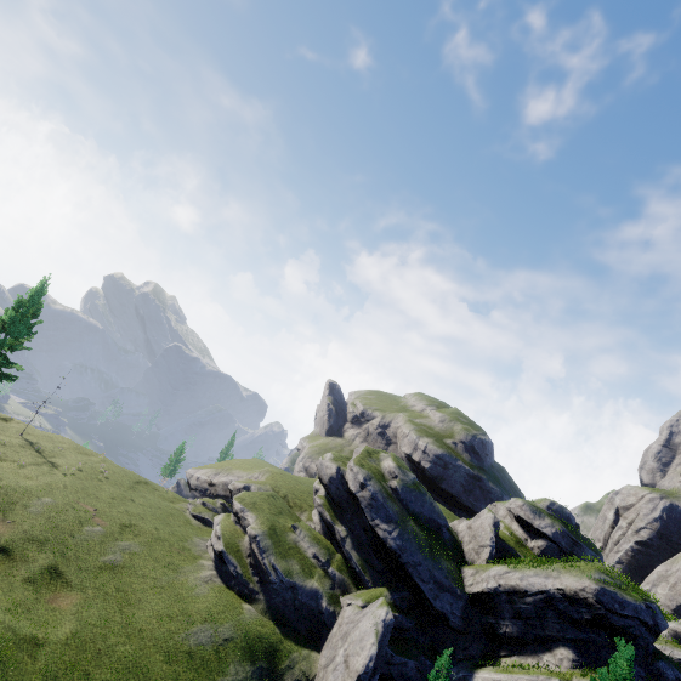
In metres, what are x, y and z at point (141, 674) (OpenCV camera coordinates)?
(-11.53, 19.38, 22.19)

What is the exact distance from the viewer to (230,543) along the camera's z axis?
33.9 metres

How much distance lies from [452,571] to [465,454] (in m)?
30.2

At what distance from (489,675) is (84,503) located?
34604 millimetres

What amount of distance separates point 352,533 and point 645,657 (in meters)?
21.2

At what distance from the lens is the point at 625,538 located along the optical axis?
56604 millimetres

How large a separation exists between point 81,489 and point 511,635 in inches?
1501

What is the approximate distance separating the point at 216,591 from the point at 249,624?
3801 millimetres

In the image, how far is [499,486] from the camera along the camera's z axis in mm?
59430

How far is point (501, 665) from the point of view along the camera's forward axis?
26.8 metres

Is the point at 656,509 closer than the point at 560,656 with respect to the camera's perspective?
No

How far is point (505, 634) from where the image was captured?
27.6 meters

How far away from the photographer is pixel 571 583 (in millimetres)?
25975

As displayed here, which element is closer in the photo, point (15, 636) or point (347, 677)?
point (15, 636)

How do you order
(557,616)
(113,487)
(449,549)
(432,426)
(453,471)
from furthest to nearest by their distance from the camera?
(432,426)
(453,471)
(113,487)
(449,549)
(557,616)

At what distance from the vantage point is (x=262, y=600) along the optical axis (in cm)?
3082

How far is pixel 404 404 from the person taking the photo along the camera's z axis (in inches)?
3044

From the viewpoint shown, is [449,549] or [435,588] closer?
[435,588]

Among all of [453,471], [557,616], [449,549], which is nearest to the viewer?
[557,616]

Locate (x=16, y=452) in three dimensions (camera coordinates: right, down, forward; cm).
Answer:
(-3271, 1142, 3830)

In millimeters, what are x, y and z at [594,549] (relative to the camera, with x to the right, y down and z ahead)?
(23268, 19346, 36455)

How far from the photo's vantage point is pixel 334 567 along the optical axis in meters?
33.8

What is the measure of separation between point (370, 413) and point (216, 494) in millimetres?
31147
